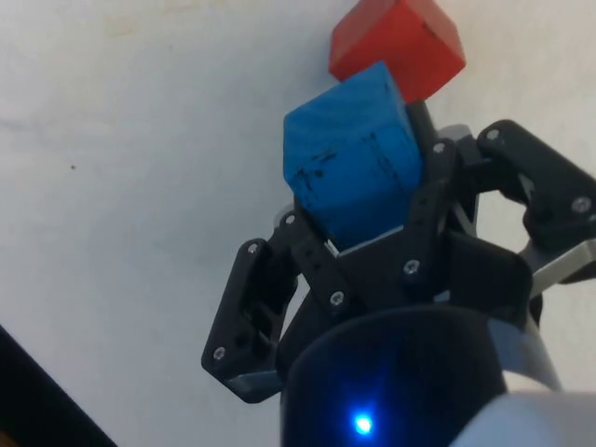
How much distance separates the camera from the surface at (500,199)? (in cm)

Close to 39.5 centimeters.

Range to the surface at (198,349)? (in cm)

It's 54.0 centimeters away.

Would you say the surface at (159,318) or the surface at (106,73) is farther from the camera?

I think the surface at (159,318).

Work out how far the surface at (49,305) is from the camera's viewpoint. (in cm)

I'd estimate 51.3 centimeters.

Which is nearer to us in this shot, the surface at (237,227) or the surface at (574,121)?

The surface at (574,121) sits closer.

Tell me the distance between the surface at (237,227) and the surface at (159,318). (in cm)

About 14.0 centimeters apart.

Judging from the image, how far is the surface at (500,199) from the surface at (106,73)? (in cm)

My estimate is 27.3 centimeters.

